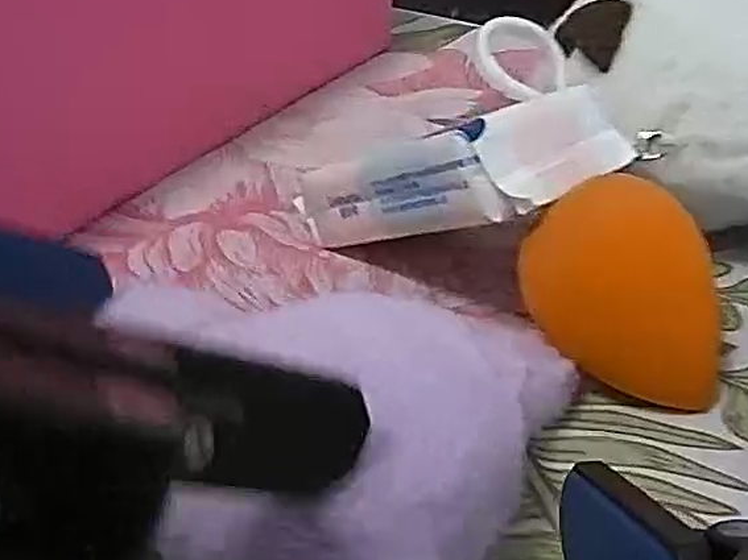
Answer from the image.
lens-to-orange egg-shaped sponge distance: 193 mm
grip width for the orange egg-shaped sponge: 41 mm
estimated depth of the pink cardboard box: 236 mm
